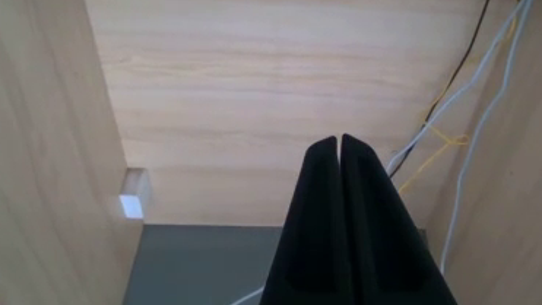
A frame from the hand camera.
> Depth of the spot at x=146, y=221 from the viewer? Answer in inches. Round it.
It's roughly 47 inches from the lens.
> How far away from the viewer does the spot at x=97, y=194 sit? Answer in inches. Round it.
Close to 36 inches.
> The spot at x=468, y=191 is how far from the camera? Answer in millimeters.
The spot at x=468, y=191 sits about 956 millimeters away.
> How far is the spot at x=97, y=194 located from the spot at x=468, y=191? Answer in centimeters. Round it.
roughly 71 centimeters
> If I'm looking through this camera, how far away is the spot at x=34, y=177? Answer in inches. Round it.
Roughly 27 inches.
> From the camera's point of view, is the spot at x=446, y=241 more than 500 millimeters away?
yes
